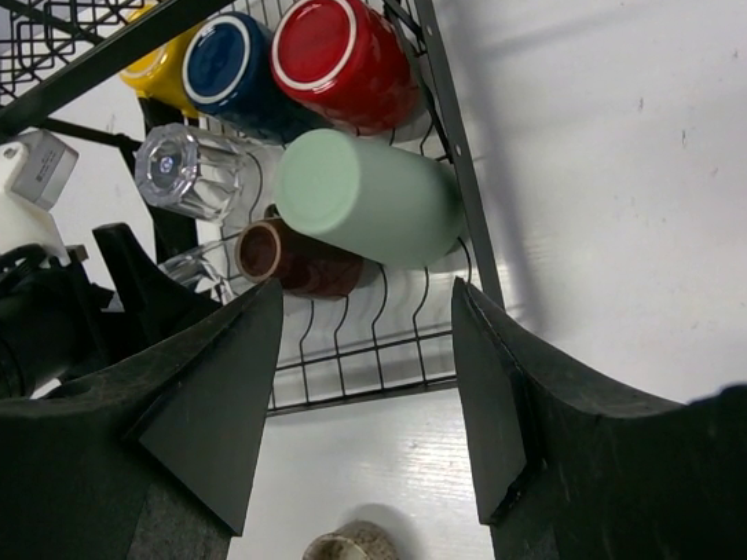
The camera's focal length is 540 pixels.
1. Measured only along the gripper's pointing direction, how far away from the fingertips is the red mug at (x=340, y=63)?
Moving straight along its axis, the tool tip reaches the level of the red mug at (x=340, y=63) after 228 mm.
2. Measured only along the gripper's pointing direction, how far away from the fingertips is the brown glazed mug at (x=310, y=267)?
Moving straight along its axis, the tool tip reaches the level of the brown glazed mug at (x=310, y=267) after 139 mm.
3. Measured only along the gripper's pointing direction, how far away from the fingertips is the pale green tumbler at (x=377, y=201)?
Moving straight along its axis, the tool tip reaches the level of the pale green tumbler at (x=377, y=201) after 123 mm.
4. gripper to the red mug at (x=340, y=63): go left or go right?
To bring the tool in line with the red mug at (x=340, y=63), nudge it left.
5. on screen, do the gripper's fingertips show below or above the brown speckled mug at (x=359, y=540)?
In the picture, the gripper's fingertips are above the brown speckled mug at (x=359, y=540).
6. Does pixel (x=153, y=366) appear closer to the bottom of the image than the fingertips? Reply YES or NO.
YES.
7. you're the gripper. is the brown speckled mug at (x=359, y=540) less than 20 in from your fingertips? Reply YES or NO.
YES
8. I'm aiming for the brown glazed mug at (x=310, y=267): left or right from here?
The brown glazed mug at (x=310, y=267) lies to the gripper's left.
